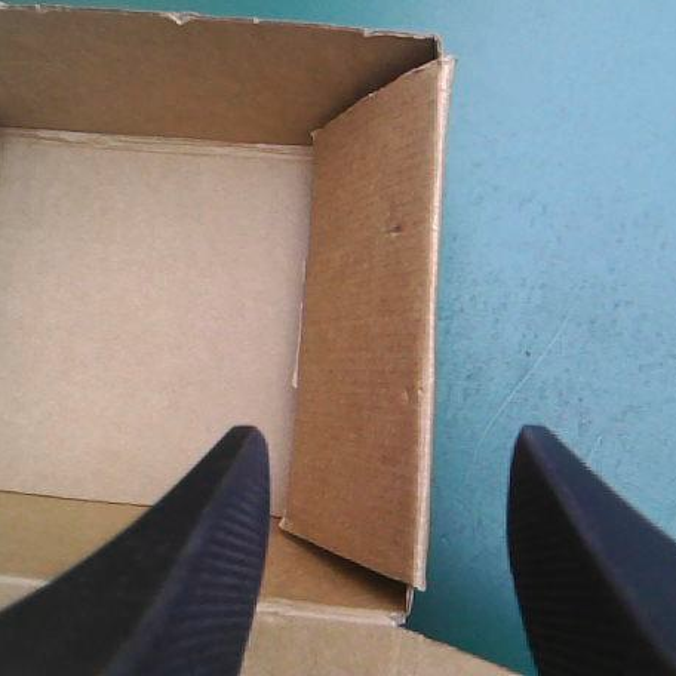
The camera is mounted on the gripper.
- Is the box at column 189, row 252 to your left, gripper-wise? Format: JSON
- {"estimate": true}
